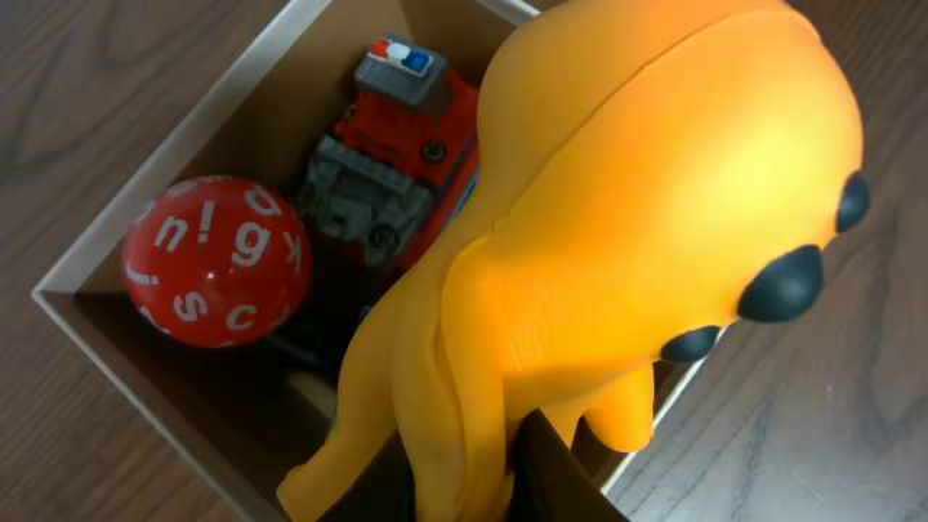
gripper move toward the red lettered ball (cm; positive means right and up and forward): (-8, 0, 7)
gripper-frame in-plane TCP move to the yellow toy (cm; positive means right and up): (3, 5)
